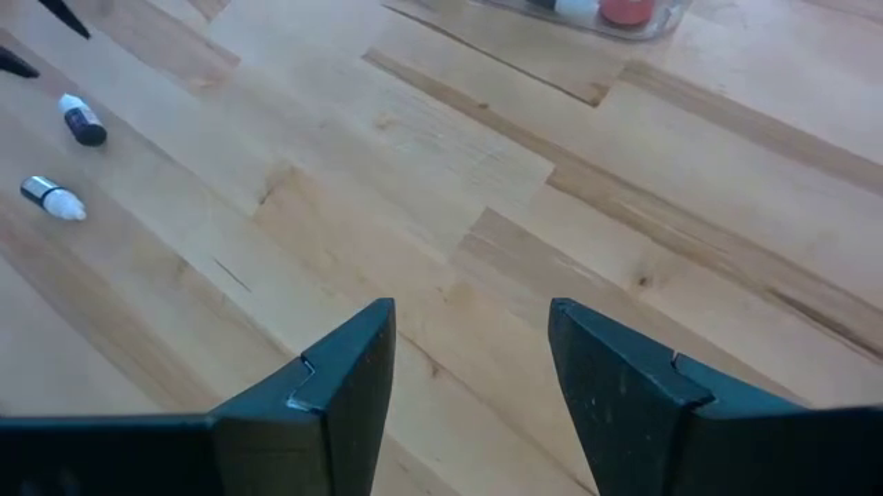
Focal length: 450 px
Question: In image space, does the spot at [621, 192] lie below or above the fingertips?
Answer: above

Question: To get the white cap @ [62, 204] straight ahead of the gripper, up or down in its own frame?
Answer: down

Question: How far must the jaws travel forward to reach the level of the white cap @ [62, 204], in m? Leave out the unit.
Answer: 0.194

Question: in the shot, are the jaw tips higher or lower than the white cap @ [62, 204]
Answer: lower

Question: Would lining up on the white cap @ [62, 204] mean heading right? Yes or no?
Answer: no

